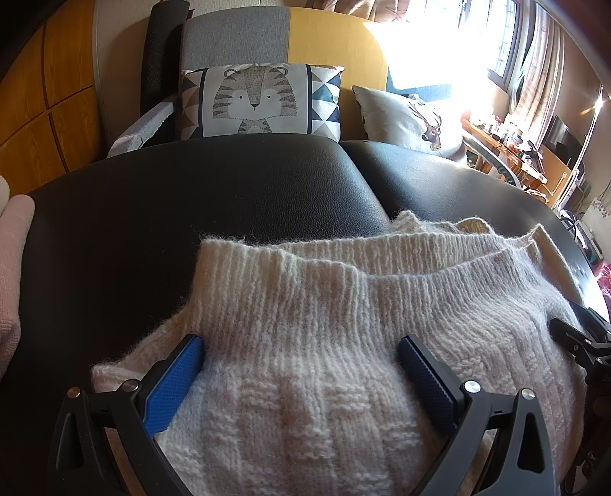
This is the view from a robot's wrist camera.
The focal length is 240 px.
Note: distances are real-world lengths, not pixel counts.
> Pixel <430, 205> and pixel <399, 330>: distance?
194 millimeters
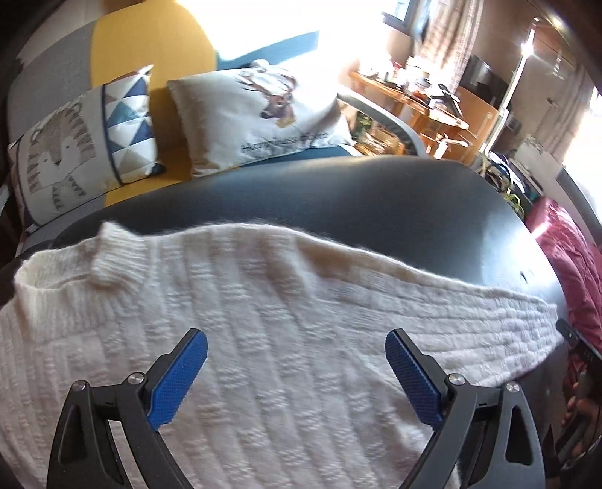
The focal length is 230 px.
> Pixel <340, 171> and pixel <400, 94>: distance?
871 millimeters
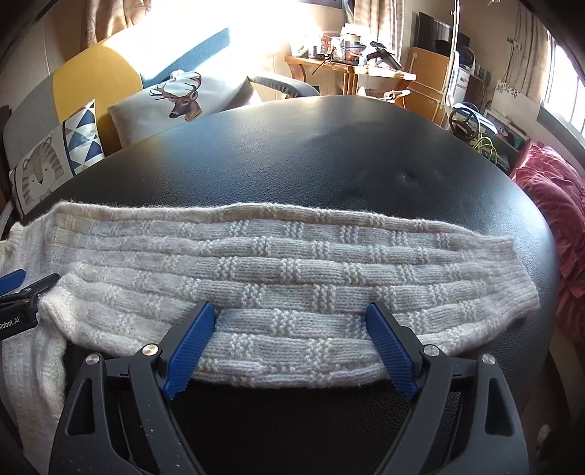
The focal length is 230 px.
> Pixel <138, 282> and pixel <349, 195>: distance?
183 millimeters
